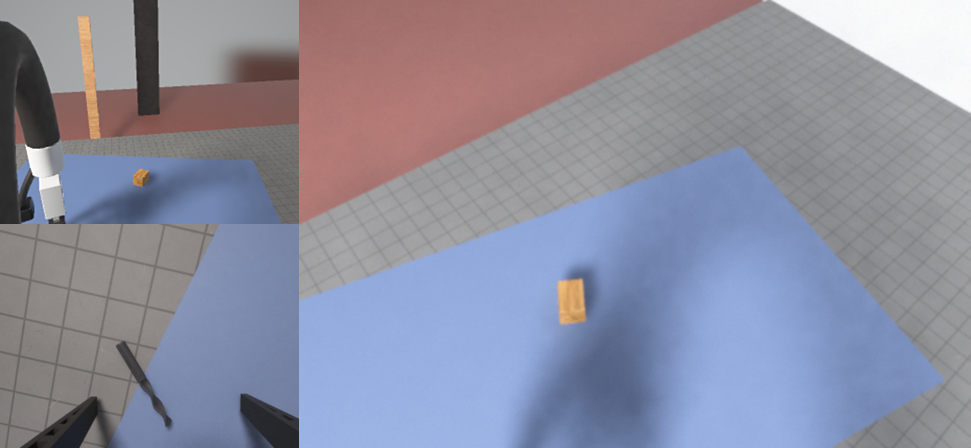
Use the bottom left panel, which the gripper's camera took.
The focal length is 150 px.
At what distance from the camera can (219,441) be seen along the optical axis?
10.1 cm

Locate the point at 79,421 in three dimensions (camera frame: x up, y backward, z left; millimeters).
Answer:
(-43, -73, 35)

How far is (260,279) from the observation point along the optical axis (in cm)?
9.1

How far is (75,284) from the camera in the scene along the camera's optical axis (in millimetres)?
93

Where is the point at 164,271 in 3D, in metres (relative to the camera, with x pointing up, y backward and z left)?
(0.040, -0.092, -0.009)

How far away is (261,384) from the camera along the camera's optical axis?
0.10m

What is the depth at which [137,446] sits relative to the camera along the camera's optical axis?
0.10 meters

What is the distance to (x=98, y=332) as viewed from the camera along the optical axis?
0.10 m

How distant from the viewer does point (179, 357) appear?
96mm

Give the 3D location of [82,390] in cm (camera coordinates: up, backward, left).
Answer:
(-3.7, -10.0, 4.5)

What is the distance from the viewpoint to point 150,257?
91 mm

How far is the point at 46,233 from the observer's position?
9.1 centimetres
